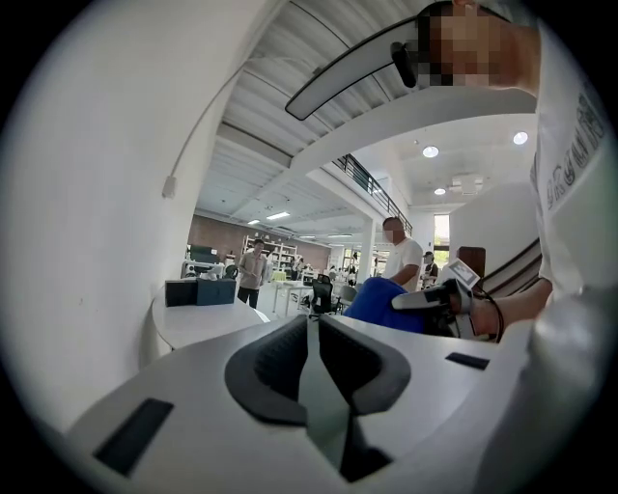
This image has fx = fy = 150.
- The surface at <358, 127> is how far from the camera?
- Roughly 1.20 m.
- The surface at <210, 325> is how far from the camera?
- Roughly 0.53 m.
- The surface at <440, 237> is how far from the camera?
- Roughly 5.47 m.
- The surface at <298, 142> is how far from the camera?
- Roughly 1.69 m.
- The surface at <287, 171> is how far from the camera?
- Roughly 2.09 m.
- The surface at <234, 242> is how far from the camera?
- Roughly 5.52 m.
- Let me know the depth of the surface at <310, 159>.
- Roughly 1.73 m.
